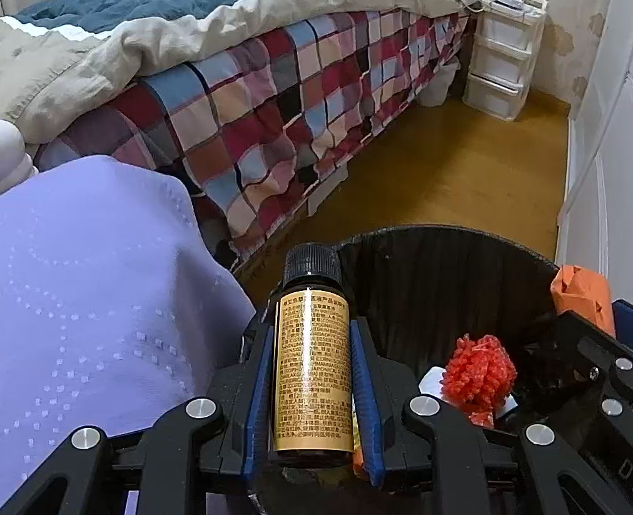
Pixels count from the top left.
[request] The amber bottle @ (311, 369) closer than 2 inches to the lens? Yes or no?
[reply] No
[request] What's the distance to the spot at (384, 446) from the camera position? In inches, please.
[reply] Roughly 2.8 inches
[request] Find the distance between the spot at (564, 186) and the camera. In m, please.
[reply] Roughly 1.217 metres
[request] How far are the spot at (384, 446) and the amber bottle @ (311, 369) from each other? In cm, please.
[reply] Roughly 3.5 centimetres
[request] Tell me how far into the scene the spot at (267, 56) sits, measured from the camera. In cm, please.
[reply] Roughly 51.5 centimetres
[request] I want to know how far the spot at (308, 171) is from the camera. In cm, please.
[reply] Roughly 73.2 centimetres
